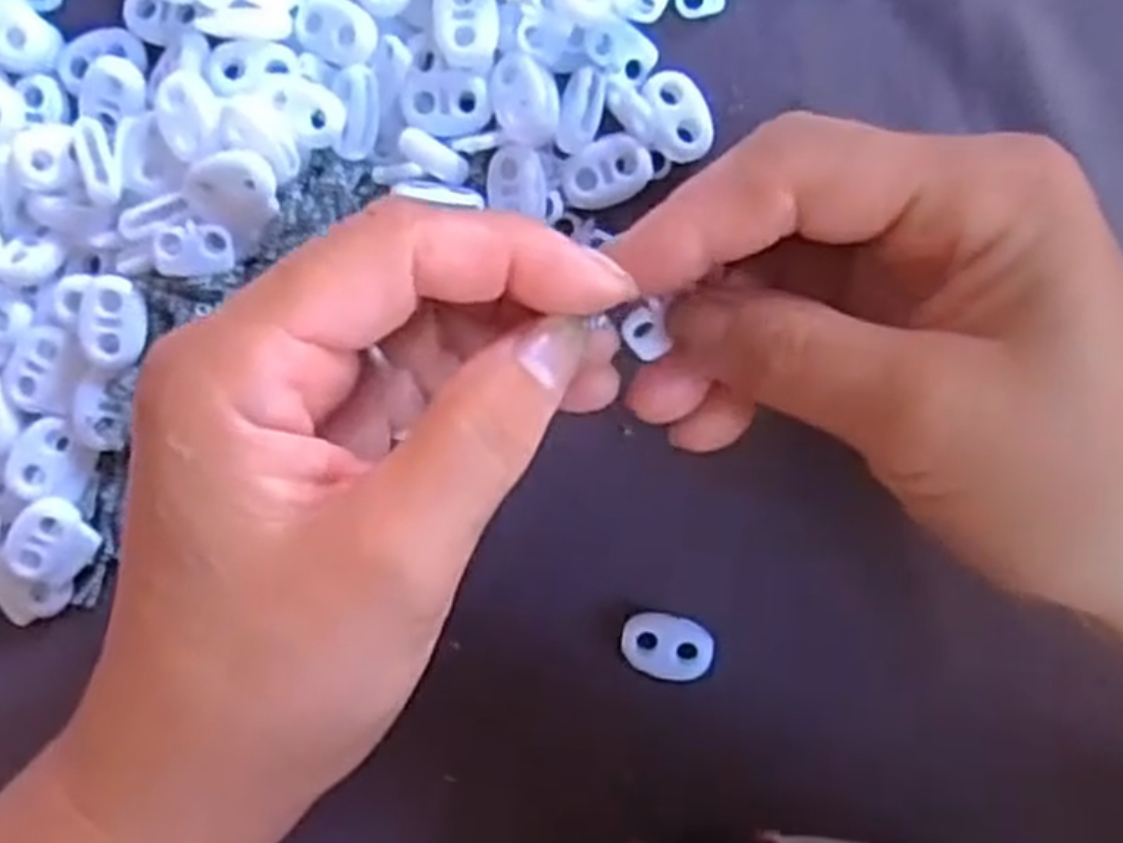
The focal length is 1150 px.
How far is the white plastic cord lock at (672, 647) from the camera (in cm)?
28.7
